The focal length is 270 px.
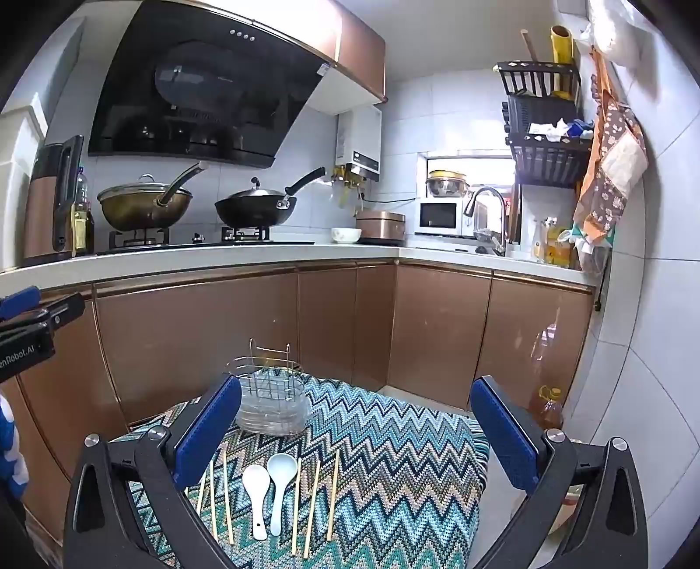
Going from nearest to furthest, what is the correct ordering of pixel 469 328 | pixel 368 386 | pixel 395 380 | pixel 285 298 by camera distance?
pixel 285 298
pixel 469 328
pixel 368 386
pixel 395 380

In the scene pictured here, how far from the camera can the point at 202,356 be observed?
0.567 meters

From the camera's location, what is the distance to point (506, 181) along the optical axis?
4.510 ft

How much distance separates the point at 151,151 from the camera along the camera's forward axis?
692 mm

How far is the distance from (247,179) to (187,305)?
34.35 inches

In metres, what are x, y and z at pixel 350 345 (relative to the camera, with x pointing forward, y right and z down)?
(1.063, -0.022, 0.185)

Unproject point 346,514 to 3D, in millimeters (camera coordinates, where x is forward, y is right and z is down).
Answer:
(289, -14, 304)

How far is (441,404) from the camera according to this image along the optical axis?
1.199 meters

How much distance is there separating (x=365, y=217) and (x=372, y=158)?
0.445 meters

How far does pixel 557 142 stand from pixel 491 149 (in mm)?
760

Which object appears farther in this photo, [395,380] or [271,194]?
[395,380]

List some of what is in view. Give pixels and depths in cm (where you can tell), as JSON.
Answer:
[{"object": "wire utensil holder", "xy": [272, 405]}, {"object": "white counter", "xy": [219, 258], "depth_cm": 56.6}, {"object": "oil bottle", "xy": [547, 407], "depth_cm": 78.6}, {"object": "zigzag cloth", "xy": [394, 447], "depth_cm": 44.6}]

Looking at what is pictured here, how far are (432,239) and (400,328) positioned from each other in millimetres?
717

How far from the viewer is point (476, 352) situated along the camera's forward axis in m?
1.074

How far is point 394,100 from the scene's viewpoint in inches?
65.23

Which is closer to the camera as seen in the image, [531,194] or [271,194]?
[271,194]

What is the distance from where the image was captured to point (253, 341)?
2.252 feet

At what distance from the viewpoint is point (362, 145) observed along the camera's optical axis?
60.66 inches
